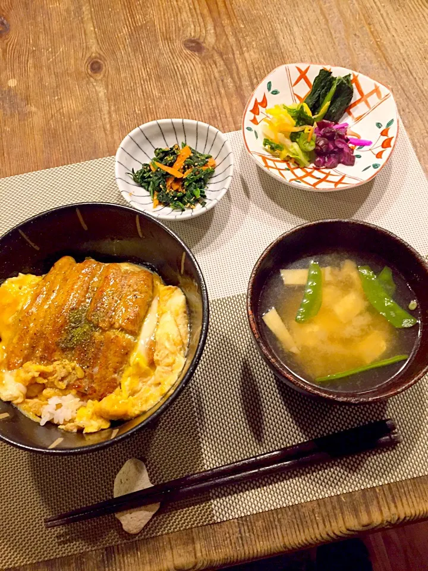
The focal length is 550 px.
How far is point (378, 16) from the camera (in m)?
0.537
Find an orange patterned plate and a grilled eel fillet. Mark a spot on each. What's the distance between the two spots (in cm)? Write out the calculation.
Orange patterned plate: at (358, 116), depth ≈ 46.8 cm
Grilled eel fillet: at (84, 321), depth ≈ 33.5 cm
Offset in the image plane ≈ 26.0 cm
Depth offset = 46.8 − 33.5 = 13.3 cm
Distance = √(offset in the image plane² + depth offset²) = √(26.0² + 13.3²) = 29.2 cm
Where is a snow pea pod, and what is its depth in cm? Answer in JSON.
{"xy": [362, 368], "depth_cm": 33.4}
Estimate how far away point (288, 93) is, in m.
0.473
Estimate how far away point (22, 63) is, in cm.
52.7
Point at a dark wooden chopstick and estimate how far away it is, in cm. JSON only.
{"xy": [244, 471], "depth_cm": 34.5}
